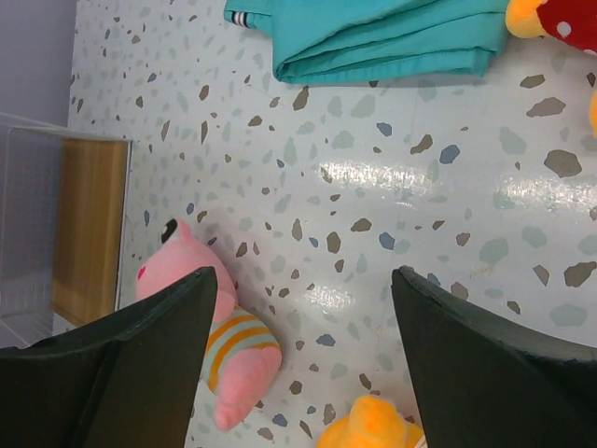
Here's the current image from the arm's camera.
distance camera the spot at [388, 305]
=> 29.9cm.
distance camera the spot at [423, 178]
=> 28.3cm.
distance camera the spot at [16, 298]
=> 59.2cm.
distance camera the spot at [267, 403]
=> 37.0cm.
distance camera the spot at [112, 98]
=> 53.3cm.
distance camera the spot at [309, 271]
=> 34.1cm.
